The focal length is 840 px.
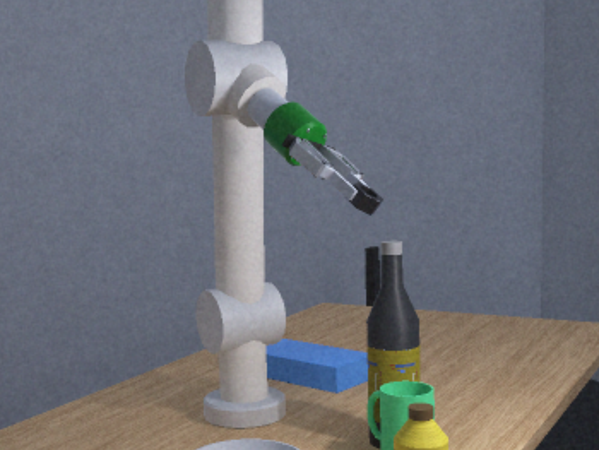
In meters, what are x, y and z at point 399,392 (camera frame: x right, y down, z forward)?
(0.142, 0.239, 1.184)

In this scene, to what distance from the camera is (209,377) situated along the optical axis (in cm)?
161.9

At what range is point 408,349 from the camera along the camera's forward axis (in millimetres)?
1196

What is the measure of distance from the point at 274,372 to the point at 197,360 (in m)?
0.238

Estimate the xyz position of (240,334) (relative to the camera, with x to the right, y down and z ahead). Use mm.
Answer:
(-93, 174, 1309)

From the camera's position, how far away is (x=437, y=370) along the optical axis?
1.624 m

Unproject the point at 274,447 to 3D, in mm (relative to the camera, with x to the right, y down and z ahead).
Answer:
(-33, 299, 1102)

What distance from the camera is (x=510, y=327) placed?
196.6 centimetres

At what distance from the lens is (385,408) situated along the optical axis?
1132 mm

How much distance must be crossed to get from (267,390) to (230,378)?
92mm

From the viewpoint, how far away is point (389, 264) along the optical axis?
120.4 centimetres

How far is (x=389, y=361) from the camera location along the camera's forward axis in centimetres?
119.5

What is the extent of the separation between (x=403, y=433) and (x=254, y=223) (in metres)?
0.448

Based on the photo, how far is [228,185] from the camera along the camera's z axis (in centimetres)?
128.9

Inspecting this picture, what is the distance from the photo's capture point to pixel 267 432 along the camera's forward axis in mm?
1299

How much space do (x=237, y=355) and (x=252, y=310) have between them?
78 mm
